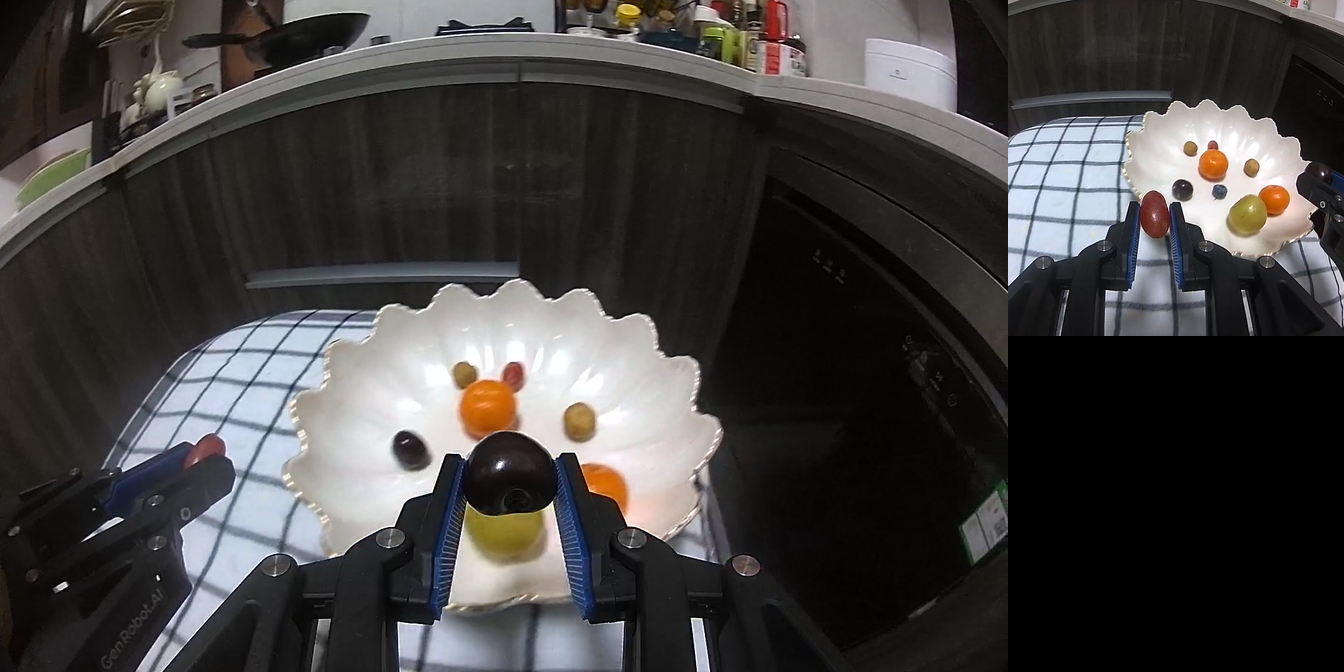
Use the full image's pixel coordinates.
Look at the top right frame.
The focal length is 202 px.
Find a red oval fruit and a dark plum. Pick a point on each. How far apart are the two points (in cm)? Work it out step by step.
Red oval fruit: at (1155, 218), depth ~ 10.9 cm
Dark plum: at (1182, 188), depth ~ 26.1 cm
Offset in the image plane ~ 3.7 cm
Depth offset = 26.1 - 10.9 = 15.2 cm
Total distance = sqrt(offset in the image plane**2 + depth offset**2) = sqrt(3.7**2 + 15.2**2) = 15.6 cm
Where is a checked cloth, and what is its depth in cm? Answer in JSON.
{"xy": [1041, 180], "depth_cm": 28.3}
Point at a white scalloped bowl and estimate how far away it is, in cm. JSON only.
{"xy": [1271, 137], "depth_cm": 31.6}
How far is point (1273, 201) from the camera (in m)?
0.230
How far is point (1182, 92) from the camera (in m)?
0.655
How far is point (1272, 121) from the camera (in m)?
0.318
